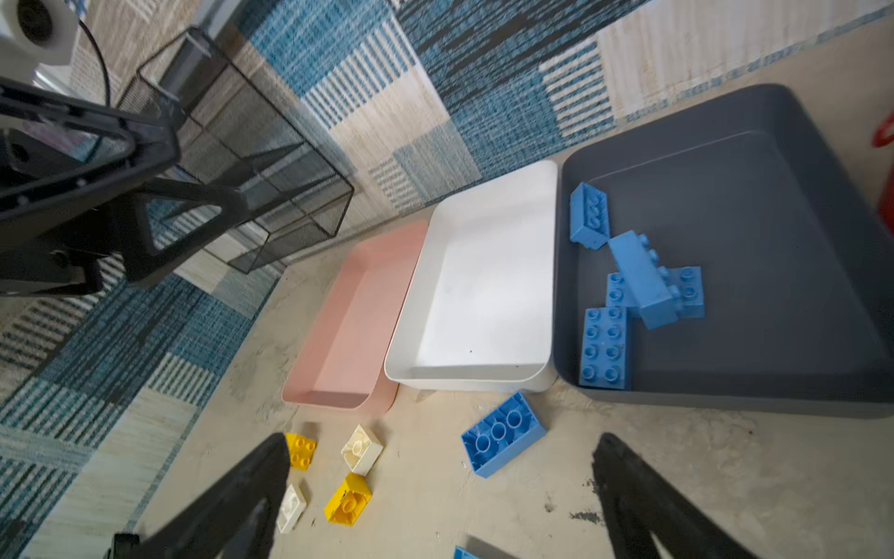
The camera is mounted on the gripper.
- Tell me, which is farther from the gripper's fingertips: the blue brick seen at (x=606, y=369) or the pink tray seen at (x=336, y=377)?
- The pink tray
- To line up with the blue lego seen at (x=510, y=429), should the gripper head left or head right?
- Right
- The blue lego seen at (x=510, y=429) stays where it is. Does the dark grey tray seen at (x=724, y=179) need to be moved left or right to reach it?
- Left
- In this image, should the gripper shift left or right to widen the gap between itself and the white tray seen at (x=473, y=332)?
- Left
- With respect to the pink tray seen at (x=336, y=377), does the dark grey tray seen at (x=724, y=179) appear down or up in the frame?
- Up
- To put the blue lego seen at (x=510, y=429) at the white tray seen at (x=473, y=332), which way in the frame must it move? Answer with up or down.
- Up
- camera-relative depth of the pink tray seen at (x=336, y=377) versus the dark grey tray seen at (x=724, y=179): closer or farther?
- Farther
